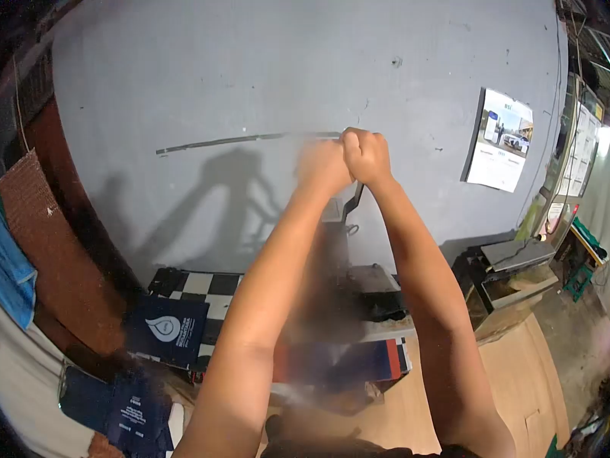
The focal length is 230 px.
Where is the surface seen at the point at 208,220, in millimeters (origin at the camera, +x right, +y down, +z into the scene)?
(-430, -39, 979)

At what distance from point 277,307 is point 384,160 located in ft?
0.941

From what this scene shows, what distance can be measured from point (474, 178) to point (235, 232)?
110.1 cm

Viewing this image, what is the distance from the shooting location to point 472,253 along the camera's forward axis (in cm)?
92.2

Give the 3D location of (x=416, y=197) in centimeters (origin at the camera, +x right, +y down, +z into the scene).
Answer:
(49.7, -14.1, 95.2)

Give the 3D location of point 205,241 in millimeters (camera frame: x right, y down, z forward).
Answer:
(-475, 58, 1049)

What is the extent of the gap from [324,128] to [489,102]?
69.8 cm

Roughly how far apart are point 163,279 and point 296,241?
3.490 ft

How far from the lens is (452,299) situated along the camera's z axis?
274 mm

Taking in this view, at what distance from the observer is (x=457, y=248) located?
1.193 meters

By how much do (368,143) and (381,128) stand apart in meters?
0.485

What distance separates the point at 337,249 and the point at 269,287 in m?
0.487

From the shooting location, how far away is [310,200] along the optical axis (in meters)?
0.353

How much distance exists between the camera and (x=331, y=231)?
30.39 inches

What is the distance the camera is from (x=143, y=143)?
78.8 centimetres

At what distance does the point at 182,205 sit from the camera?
37.07 inches

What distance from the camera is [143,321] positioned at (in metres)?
0.806

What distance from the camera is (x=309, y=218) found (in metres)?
0.354
